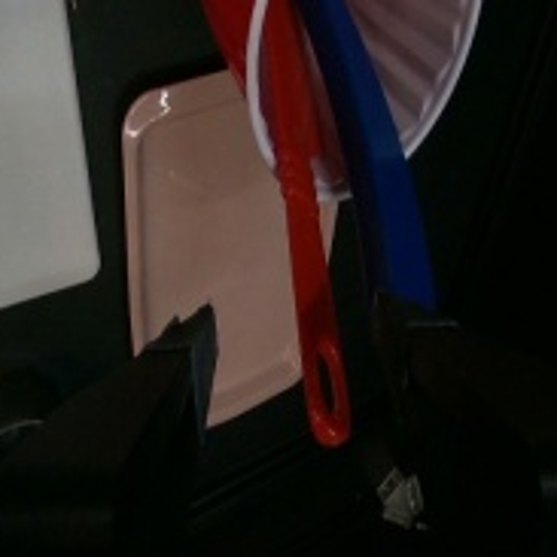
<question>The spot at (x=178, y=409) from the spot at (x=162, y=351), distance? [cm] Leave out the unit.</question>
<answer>1.1</answer>
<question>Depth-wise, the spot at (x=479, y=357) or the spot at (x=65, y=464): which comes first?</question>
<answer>spot at (x=65, y=464)</answer>
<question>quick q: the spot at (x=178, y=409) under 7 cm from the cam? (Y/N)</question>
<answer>N.</answer>
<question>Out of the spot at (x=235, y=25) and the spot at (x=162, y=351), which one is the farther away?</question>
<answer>spot at (x=235, y=25)</answer>
